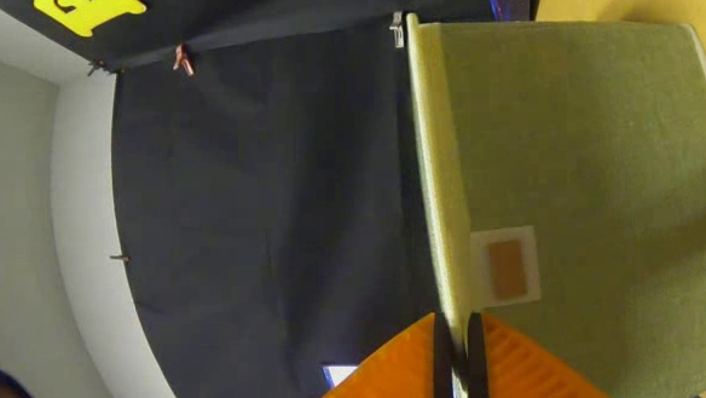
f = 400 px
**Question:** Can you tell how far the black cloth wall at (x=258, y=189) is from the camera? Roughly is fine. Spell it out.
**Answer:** Four feet.

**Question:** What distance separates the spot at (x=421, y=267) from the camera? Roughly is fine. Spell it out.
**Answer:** Three feet.

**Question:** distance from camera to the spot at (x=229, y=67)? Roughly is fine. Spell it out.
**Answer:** Four feet.

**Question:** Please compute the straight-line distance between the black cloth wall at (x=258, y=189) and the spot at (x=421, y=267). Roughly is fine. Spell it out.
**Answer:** Two feet.

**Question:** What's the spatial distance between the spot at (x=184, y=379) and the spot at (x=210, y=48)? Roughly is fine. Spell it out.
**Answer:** Four feet.

